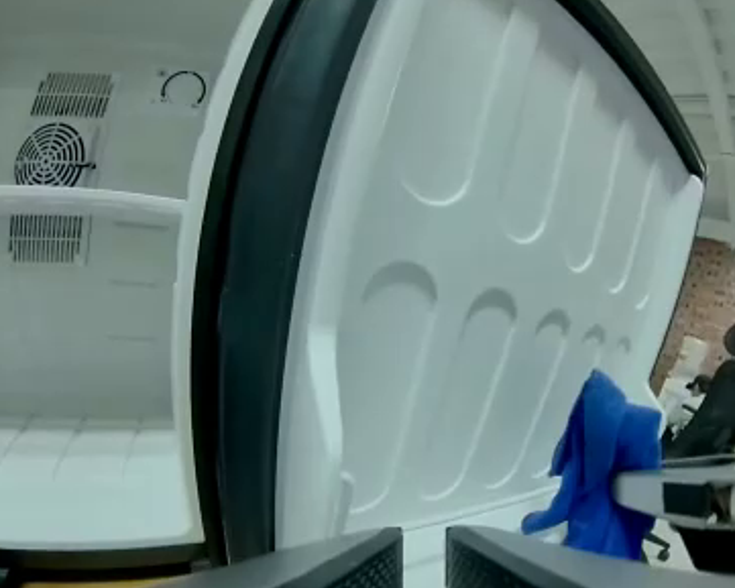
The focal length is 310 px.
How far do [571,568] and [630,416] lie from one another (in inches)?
5.94

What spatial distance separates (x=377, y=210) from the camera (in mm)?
135

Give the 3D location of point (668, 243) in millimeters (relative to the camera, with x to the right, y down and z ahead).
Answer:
(290, -70, 226)

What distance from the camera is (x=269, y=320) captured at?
0.12 m

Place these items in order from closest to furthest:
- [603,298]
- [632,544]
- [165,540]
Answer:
1. [632,544]
2. [165,540]
3. [603,298]

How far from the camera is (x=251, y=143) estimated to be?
11.1 centimetres

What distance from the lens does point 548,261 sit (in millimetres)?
175

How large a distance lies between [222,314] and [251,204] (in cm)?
4.2

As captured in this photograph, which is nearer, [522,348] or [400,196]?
[400,196]

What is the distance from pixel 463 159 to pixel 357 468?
0.565ft

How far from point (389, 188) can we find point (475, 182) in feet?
0.15

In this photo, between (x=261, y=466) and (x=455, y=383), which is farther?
(x=455, y=383)

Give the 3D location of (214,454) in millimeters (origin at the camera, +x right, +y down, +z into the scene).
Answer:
(-72, 69, 123)

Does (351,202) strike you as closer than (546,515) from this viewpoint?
Yes

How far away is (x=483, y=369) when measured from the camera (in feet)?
0.56

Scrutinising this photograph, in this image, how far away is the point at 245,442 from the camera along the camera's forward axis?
123mm

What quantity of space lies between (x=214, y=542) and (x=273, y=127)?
0.20 metres

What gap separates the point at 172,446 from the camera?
245 mm

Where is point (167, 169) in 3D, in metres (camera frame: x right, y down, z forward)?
(-0.208, -0.137, 0.307)

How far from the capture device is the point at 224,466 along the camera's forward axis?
0.12 m

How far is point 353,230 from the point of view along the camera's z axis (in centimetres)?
11.6

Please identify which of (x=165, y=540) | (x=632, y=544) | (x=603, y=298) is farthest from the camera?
(x=603, y=298)

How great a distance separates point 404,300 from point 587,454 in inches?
6.19
